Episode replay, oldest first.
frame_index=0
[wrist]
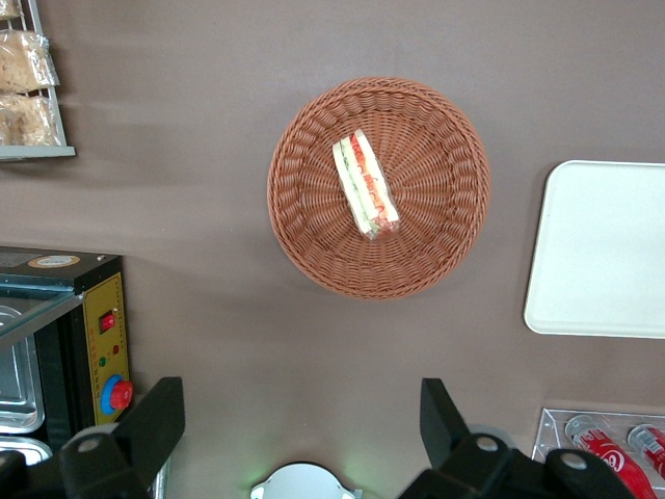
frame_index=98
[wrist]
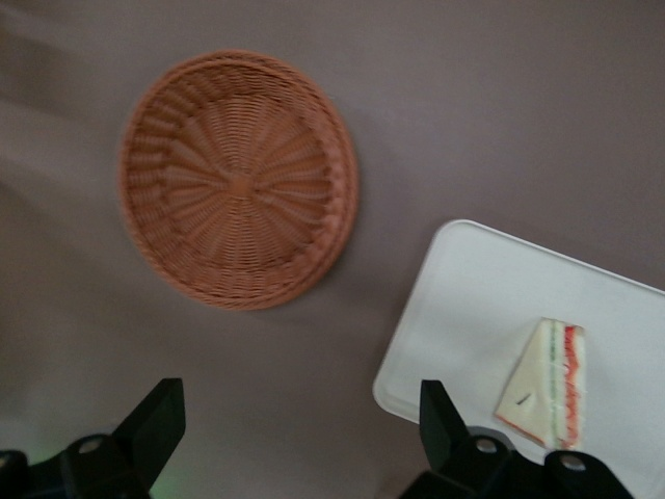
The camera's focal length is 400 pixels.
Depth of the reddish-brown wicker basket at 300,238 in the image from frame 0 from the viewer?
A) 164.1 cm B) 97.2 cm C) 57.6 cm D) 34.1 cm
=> C) 57.6 cm
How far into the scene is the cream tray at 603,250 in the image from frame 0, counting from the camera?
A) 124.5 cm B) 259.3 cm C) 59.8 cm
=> C) 59.8 cm
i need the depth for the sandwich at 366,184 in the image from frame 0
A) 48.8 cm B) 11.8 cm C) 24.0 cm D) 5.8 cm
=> A) 48.8 cm
